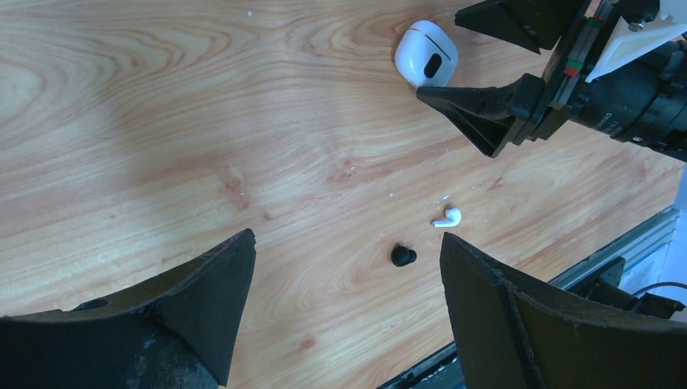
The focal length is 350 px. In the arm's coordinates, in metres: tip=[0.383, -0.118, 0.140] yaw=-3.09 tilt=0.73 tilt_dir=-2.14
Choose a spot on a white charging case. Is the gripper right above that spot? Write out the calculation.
White charging case: pixel (425, 58)
Where the gripper would land: (265, 172)
Error right in the image ~ 0.121 m
Error up in the image ~ 0.082 m
Image right, in the arm's axes = (cos(yaw), sin(yaw)) = (cos(-3.09), sin(-3.09)) = (-0.999, -0.052)
Image up, in the arm's axes = (-sin(yaw), cos(yaw)) = (0.052, -0.999)
Move = error right * image right + error up * image up = 0.121 * (-0.999, -0.052) + 0.082 * (0.052, -0.999) = (-0.117, -0.088) m
New position = tip + move = (0.383, -0.118) + (-0.117, -0.088) = (0.266, -0.206) m
Length of the move = sqrt((-0.117)**2 + (-0.088)**2) = 0.146 m
Lined up (within 0.02 m)? 0.146 >= 0.02, so no
